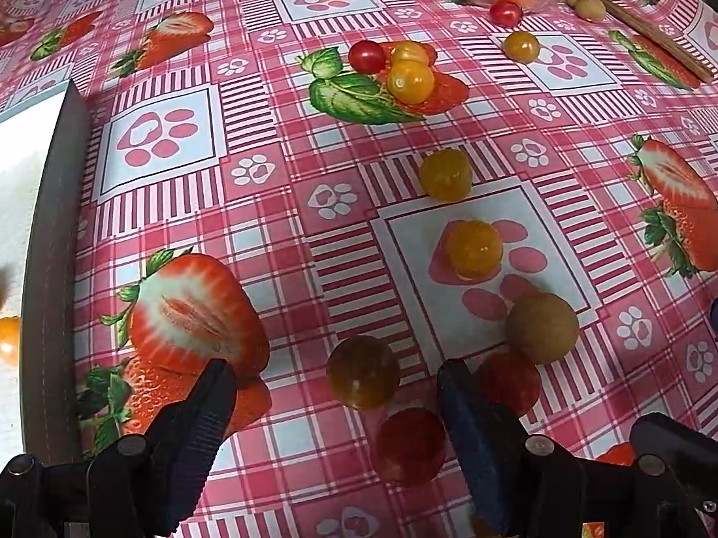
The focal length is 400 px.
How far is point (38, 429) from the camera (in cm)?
9.5
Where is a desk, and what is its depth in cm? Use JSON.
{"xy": [561, 129], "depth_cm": 18.0}
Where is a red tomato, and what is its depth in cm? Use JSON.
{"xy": [411, 446], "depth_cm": 10.6}
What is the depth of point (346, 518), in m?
0.11
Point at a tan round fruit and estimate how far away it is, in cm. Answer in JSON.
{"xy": [541, 328], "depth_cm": 11.2}
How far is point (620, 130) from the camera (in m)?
0.18
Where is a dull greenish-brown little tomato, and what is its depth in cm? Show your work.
Pixel: (363, 371)
Edge pixels: (353, 337), (374, 409)
Size in the image = √((374 − 353)² + (409 − 337)²) = 75 px
True size ≈ 2.2 cm
Distance = focal length × true size ÷ size in the image = 400 × 2.2 ÷ 75 = 11.7 cm
